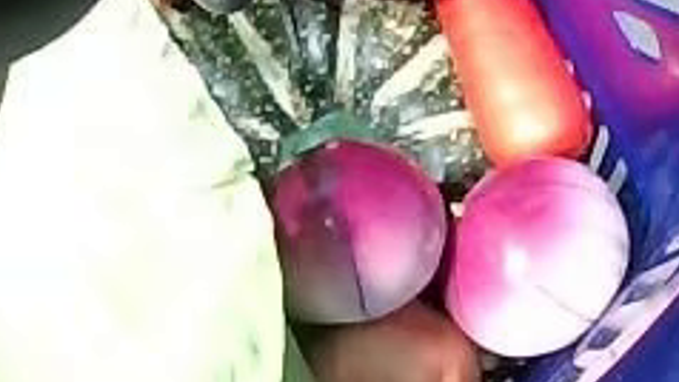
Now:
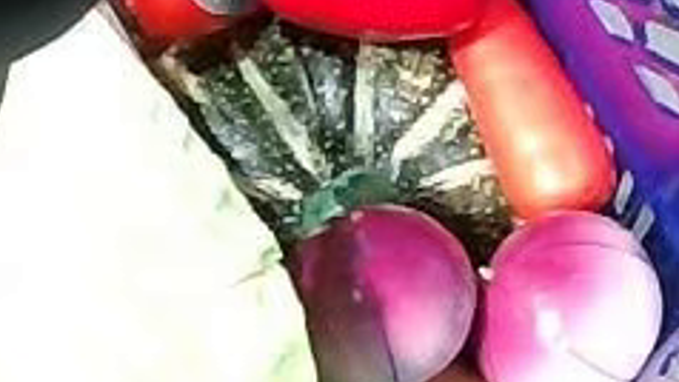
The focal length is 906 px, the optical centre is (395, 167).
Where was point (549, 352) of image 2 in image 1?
[516, 287]
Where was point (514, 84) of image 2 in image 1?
[496, 36]
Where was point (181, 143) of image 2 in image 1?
[160, 49]
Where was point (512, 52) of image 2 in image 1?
[495, 6]
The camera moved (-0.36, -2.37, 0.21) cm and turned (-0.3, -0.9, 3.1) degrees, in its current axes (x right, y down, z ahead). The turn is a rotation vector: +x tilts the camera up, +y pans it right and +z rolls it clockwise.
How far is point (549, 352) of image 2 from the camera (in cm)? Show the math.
Match in image 1: (516, 287)
Lens distortion: small
Without the rotation = (516, 287) rotated by (0.3, 0.9, -3.1) degrees = (537, 275)
Shift in y = 275 - 352 = -77 px
Pixels from centre = 275 - 167 = 108 px
Depth = (focal length * move down - pixels from centre * move ahead) / shift = (906 * (-2.37) - 108 * 0.21) / (-77) = (-2147.22 - 22.68) / (-77) = -2169.9 / (-77) = 28.2 cm
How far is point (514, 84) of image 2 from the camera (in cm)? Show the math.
Match in image 1: (496, 36)
Lens distortion: small
Without the rotation = (496, 36) rotated by (0.3, 0.9, -3.1) degrees = (503, 25)
Shift in y = 25 - 84 = -59 px
Pixels from centre = 25 - 167 = -142 px
Depth = (focal length * move down - pixels from centre * move ahead) / shift = (906 * (-2.37) - (-142) * 0.21) / (-59) = (-2147.22 - (-29.82)) / (-59) = -2117.4 / (-59) = 35.9 cm
